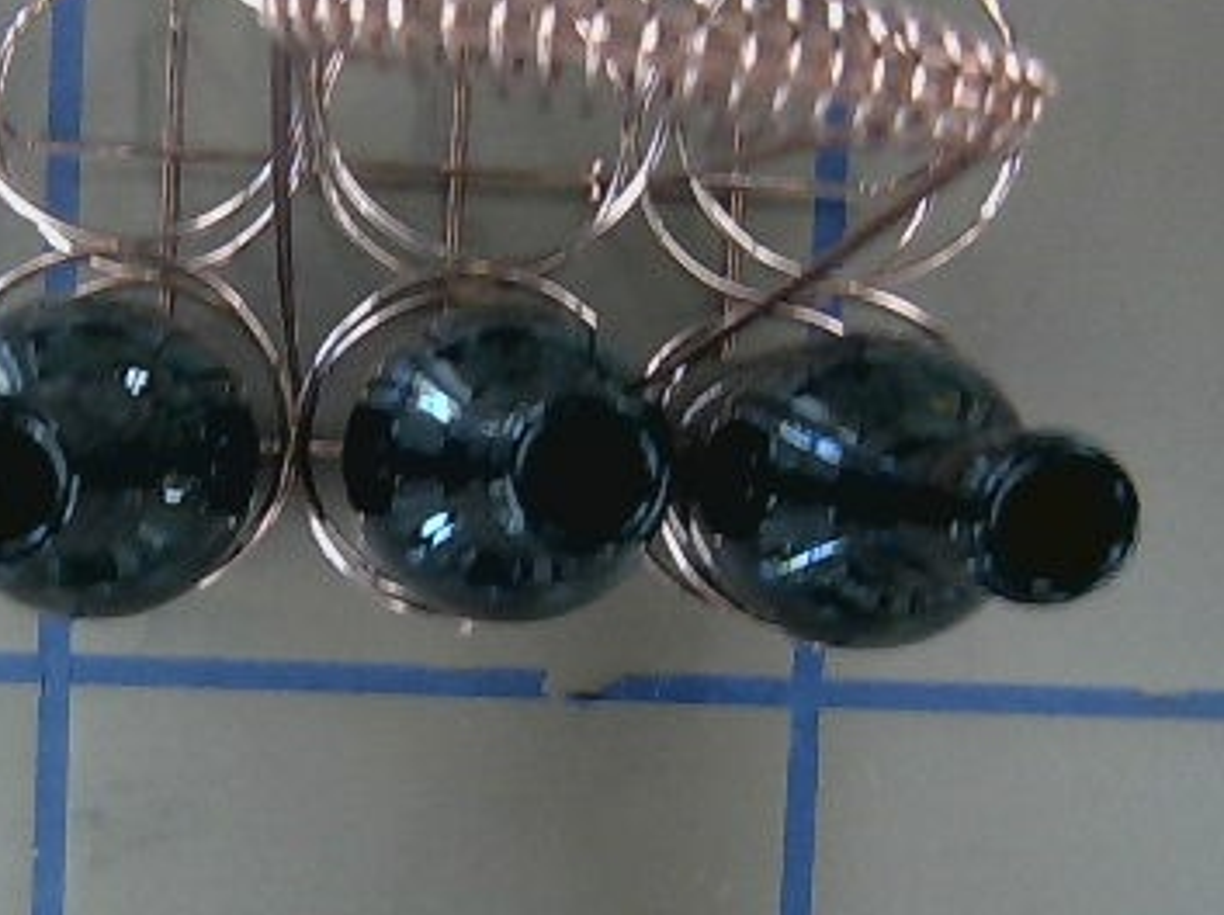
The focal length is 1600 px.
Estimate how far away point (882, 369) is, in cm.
34.0
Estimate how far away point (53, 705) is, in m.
0.503
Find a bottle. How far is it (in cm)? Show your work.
Pixel: (865, 490)
Opposite edges: (903, 337), (903, 642)
Apparent size = 642 - 337 = 305 px
True size ≈ 6.6 cm
Distance = focal length · true size / apparent size = 1600 · 6.6 / 305 = 34.6 cm
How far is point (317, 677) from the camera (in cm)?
50.5
